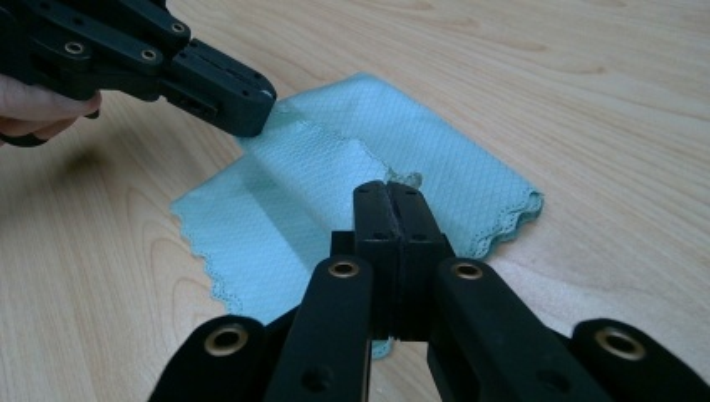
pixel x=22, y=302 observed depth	175 millimeters
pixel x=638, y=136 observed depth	159 millimeters
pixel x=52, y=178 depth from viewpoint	225 millimeters
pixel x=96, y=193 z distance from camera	209 millimeters
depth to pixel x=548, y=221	145 millimeters
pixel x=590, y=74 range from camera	185 millimeters
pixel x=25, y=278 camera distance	183 millimeters
